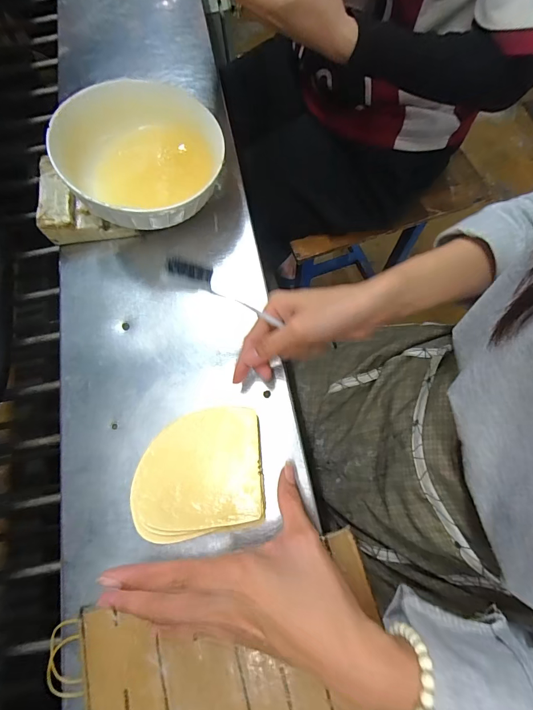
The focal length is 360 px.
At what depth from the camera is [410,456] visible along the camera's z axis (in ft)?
1.23

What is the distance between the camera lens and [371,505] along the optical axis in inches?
17.23

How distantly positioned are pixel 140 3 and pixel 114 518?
74.0cm

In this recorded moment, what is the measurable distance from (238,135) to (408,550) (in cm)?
67.2

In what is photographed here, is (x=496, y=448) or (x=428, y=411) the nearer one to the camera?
(x=496, y=448)

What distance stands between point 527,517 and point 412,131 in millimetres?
537

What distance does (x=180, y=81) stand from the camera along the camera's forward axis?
50.2 centimetres

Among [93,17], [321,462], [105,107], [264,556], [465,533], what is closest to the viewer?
[264,556]

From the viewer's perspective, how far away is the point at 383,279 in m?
0.30

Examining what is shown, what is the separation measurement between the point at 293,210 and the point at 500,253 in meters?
0.39

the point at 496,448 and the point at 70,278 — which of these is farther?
the point at 70,278

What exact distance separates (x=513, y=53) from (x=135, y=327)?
19.14 inches

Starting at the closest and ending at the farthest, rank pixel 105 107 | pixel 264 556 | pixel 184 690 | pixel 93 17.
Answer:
pixel 264 556
pixel 184 690
pixel 105 107
pixel 93 17

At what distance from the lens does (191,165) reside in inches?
16.61

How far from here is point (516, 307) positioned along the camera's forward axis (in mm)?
204

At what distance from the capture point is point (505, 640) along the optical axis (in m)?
0.25

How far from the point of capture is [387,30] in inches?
14.59

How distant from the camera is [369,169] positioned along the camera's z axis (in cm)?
56.8

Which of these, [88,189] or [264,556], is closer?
[264,556]

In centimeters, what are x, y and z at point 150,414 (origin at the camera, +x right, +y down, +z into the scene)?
(-12.0, 6.1, 36.5)

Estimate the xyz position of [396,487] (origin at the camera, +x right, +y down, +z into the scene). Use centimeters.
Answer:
(13.9, 14.2, 39.3)

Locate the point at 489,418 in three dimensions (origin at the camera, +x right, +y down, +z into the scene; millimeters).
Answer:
(150, 42, 247)

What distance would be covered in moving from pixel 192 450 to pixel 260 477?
67 millimetres
